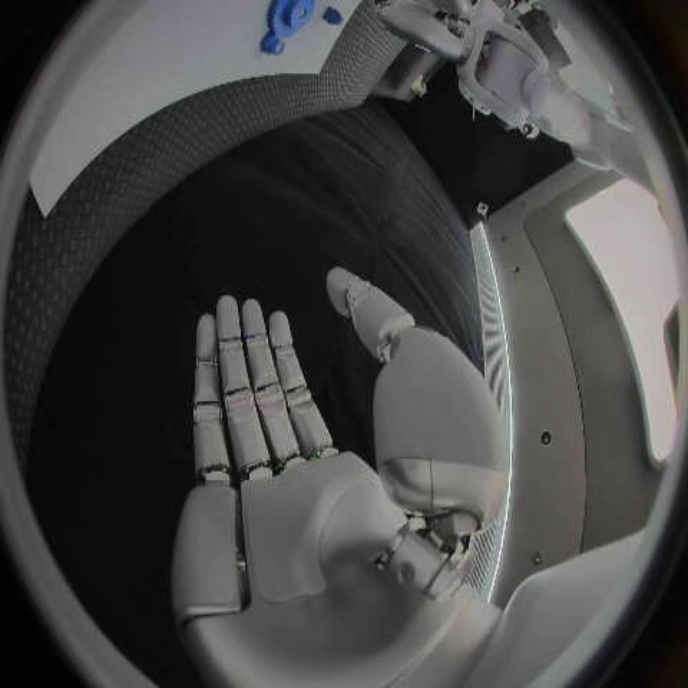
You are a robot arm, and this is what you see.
How far from the camera would you say the surface at (424, 285) is, in m? Format: JSON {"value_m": 1.22}
What's the z-distance of the surface at (506, 254) from the camera, in m? Format: JSON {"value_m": 1.95}
From where the camera stands, is the surface at (488, 260) or the surface at (437, 316) closer? Format: JSON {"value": "surface at (437, 316)"}
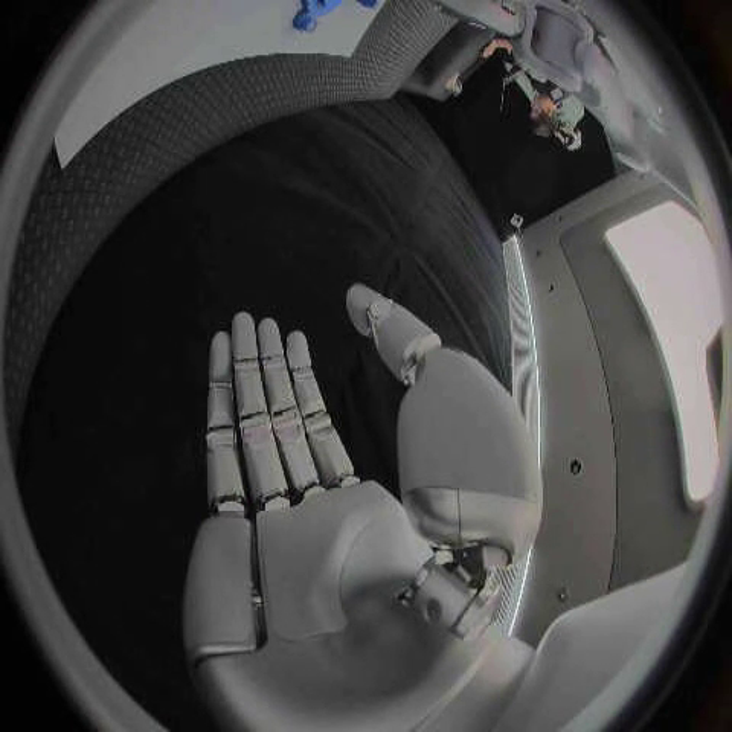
How far from the camera would you say the surface at (478, 183) is, in m? Format: JSON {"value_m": 2.09}
What's the z-distance of the surface at (307, 301) from the camera, in m? Format: JSON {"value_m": 0.63}
From where the camera stands, is the surface at (353, 227) or the surface at (500, 321) closer? Format: JSON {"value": "surface at (353, 227)"}
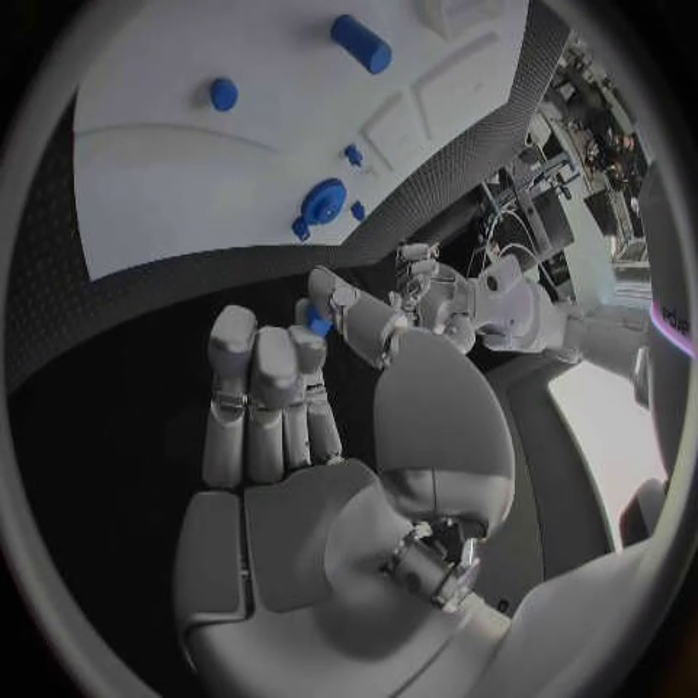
How far from the camera would you say the surface at (327, 165) is, in m? Format: JSON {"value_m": 0.18}
What's the z-distance of the surface at (380, 281) from the camera, in m? Format: JSON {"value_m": 1.80}
From where the camera stands, is the surface at (208, 284) or the surface at (194, 221) closer? Format: JSON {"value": "surface at (194, 221)"}
